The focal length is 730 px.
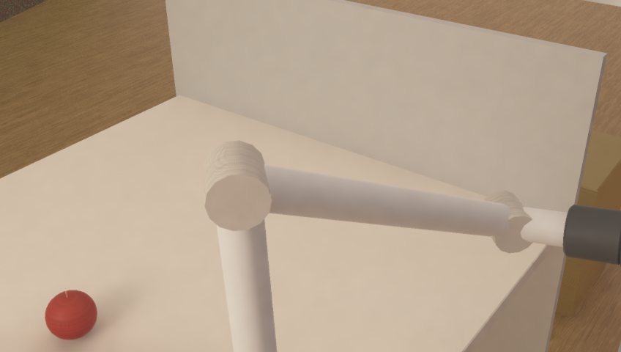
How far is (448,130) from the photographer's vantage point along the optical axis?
1.412 meters

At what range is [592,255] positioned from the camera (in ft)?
2.677

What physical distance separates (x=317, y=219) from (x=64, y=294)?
0.478 meters

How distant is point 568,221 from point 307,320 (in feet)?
1.485

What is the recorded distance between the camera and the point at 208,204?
572 millimetres

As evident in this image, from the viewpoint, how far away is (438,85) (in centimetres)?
138.4

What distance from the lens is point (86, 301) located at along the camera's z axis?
107.5 cm

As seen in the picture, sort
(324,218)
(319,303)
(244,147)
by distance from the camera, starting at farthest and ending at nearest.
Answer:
(319,303)
(324,218)
(244,147)

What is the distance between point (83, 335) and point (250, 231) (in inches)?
23.11

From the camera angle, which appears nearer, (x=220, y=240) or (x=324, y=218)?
(x=220, y=240)

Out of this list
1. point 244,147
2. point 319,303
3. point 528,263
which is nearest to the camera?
point 244,147

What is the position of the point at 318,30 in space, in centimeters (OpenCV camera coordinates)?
(1.6, -29.7, 150.3)

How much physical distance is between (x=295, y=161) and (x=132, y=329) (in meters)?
0.567

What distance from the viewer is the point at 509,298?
118.1 cm

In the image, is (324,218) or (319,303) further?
(319,303)

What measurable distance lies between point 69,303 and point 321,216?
56.1 cm

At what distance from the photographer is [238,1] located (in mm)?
1604

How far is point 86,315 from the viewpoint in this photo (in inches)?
41.95

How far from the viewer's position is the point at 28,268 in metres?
1.243

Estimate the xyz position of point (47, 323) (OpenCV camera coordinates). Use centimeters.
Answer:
(-38.0, 21.4, 106.3)

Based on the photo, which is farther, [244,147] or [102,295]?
[102,295]

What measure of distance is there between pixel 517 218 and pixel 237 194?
1.325ft

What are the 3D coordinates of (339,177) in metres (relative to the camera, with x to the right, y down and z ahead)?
(0.026, 0.002, 0.673)
